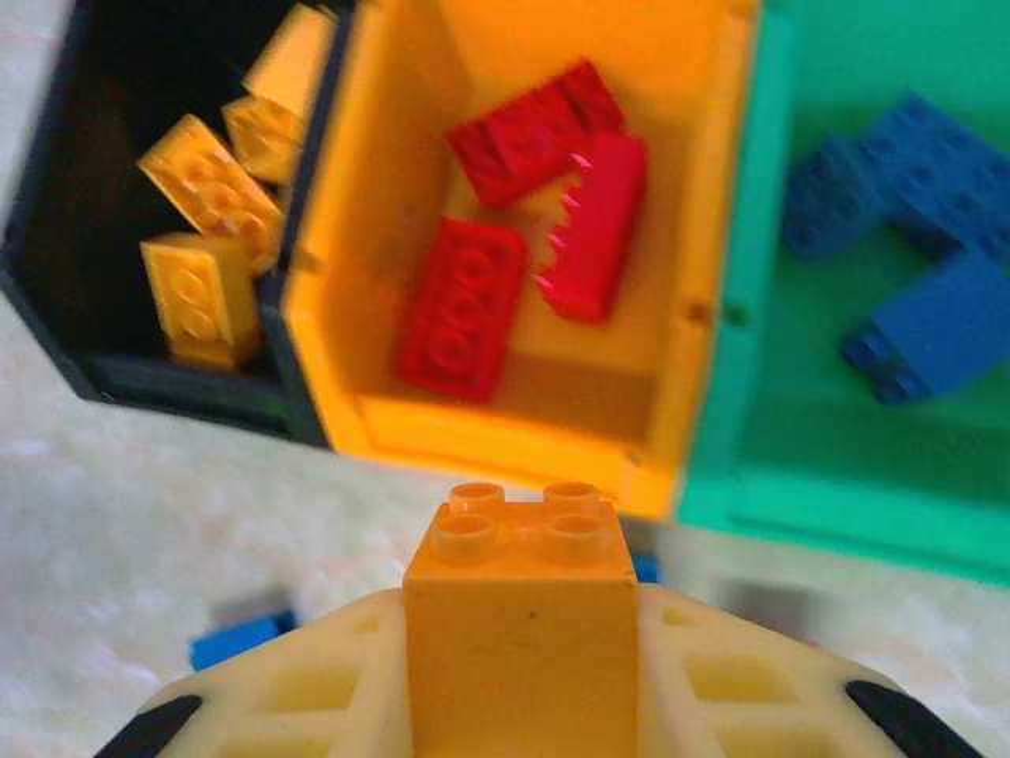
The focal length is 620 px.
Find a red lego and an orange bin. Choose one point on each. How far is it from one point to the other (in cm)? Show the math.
Red lego: pixel (467, 299), depth ≈ 23.1 cm
Orange bin: pixel (594, 403), depth ≈ 23.6 cm
Offset in the image plane ≈ 6.2 cm
Depth offset = 23.6 − 23.1 = 0.5 cm
Distance = √(offset in the image plane² + depth offset²) = √(6.2² + 0.5²) = 6.2 cm
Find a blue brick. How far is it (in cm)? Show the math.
Pixel: (941, 332)
Edges: (906, 291), (971, 379)
Size in pixels = √((971 − 906)² + (379 − 291)²) = 109 px
Real size ≈ 3.2 cm
Distance from the camera = focal length × real size / size in pixels = 620 × 3.2 / 109 = 18.2 cm
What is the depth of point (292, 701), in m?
0.07
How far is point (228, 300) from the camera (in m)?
0.25
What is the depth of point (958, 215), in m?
0.20
